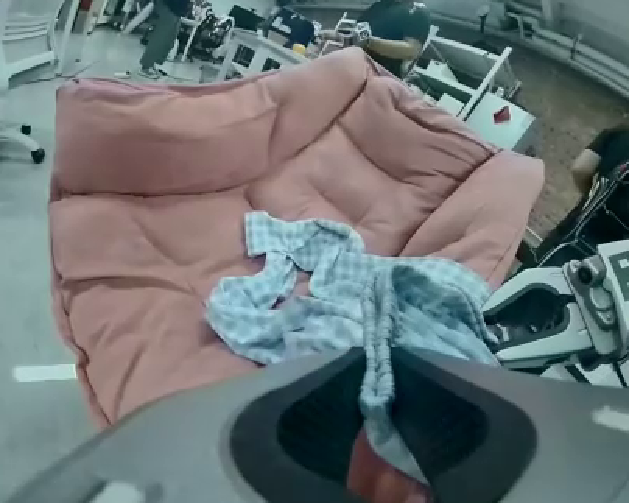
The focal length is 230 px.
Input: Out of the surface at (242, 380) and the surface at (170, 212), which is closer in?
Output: the surface at (242, 380)
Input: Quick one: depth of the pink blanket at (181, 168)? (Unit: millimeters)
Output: roughly 386 millimeters
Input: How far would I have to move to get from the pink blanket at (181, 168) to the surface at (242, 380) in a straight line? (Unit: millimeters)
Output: roughly 409 millimeters
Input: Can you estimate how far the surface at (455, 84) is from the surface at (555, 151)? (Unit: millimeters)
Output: roughly 1267 millimeters
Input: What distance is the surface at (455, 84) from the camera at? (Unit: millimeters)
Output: roughly 1696 millimeters
